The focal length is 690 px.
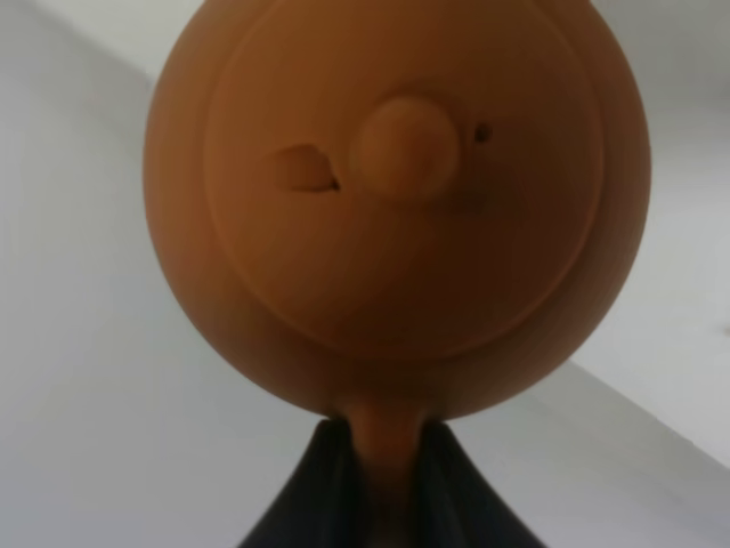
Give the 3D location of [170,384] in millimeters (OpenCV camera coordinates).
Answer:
(-111, 65, 400)

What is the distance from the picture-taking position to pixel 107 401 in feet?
1.302

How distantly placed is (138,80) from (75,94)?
35 mm

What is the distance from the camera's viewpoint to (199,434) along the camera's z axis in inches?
15.72

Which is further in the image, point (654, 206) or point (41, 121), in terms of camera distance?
point (41, 121)

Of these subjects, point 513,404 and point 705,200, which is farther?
point 513,404

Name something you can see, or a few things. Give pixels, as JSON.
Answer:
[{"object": "teapot", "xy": [399, 195]}]

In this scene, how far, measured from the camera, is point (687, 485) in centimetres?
40.3

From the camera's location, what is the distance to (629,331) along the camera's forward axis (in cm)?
33.2

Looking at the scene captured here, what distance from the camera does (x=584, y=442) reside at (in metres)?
0.412

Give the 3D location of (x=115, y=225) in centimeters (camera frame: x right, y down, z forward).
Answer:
(-14.0, -2.6, 39.4)

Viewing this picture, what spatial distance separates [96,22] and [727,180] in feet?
1.073

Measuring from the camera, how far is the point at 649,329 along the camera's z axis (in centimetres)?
32.1

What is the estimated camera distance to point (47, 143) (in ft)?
1.274

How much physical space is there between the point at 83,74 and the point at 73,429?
20.1 centimetres

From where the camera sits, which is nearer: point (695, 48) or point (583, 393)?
point (695, 48)

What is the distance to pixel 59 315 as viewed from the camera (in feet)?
1.301

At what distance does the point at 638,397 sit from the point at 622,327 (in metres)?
0.063
